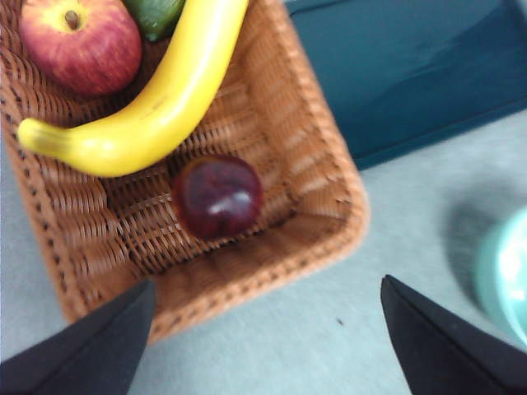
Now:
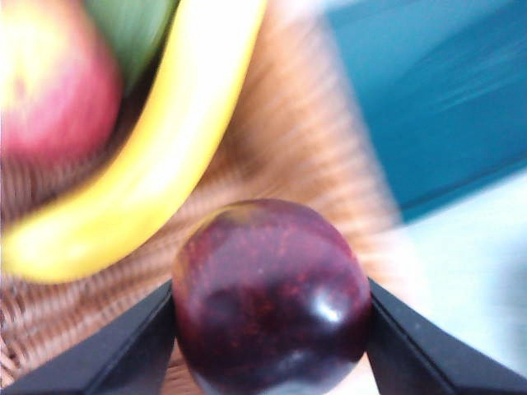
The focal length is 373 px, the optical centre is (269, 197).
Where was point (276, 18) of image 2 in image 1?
out of view
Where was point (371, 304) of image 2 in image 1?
on the gripper
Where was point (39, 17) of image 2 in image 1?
out of view
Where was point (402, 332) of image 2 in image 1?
on the gripper
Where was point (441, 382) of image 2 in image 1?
on the gripper
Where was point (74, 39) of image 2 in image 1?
out of view
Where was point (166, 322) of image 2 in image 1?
on the gripper
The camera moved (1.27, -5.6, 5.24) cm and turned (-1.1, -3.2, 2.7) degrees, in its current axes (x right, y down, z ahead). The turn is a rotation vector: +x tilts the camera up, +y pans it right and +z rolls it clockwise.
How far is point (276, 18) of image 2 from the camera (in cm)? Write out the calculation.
In image 1: out of view, so can't triangulate
Depth by eye: about 20.6 cm
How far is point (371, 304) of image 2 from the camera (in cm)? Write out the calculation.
In image 1: it moves with the camera, so can't triangulate
Depth by eye: about 10.3 cm
